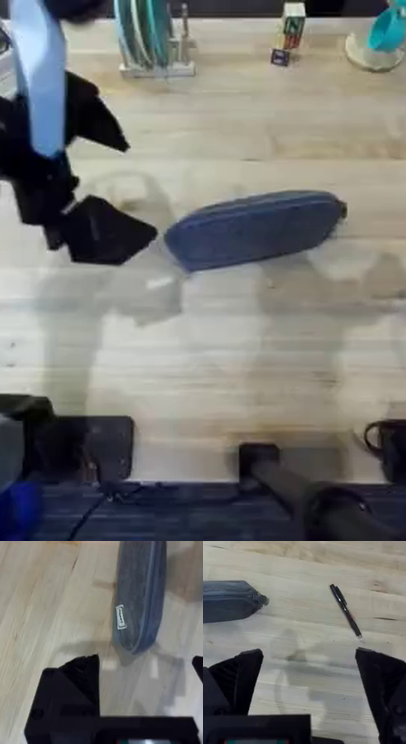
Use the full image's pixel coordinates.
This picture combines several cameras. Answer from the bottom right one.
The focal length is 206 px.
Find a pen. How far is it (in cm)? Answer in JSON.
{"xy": [345, 611], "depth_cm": 45.4}
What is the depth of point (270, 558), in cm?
45.8
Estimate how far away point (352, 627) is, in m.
0.453
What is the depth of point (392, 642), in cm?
45.8
